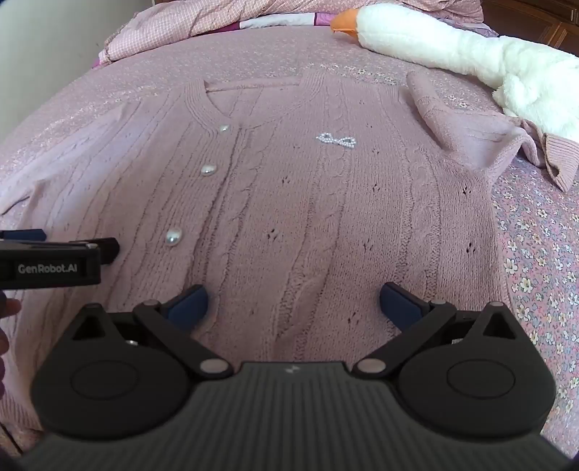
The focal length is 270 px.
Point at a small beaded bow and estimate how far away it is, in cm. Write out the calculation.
Position in the image: (336, 140)
Edges: (317, 136), (356, 144)
Size in the image = √((356 − 317)² + (144 − 136)²) = 40 px
True size ≈ 3.7 cm
Distance from the camera = focal length × true size / size in the image = 270 × 3.7 / 40 = 25.0 cm
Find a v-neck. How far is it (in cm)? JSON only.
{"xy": [253, 84], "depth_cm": 34.2}
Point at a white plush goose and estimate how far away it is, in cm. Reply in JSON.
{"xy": [470, 47], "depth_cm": 32.6}
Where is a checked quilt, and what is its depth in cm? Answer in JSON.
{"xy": [180, 25], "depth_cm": 71.8}
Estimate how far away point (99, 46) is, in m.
1.61
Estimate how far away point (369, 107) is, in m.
0.29
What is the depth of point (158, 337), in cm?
6.2
